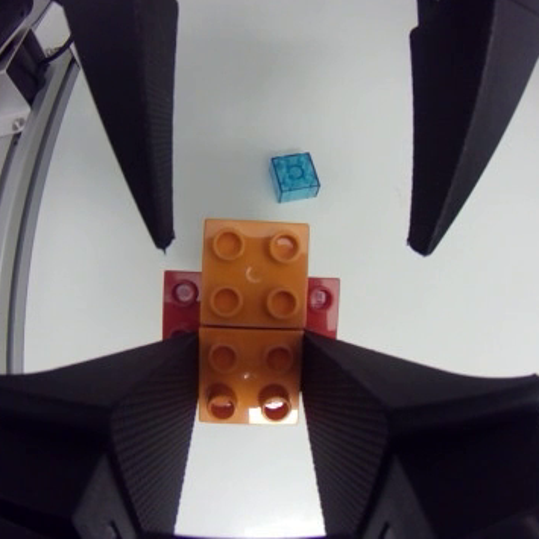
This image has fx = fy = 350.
A grasp on the loose blue brick requires a jaw opening of about 34 mm.
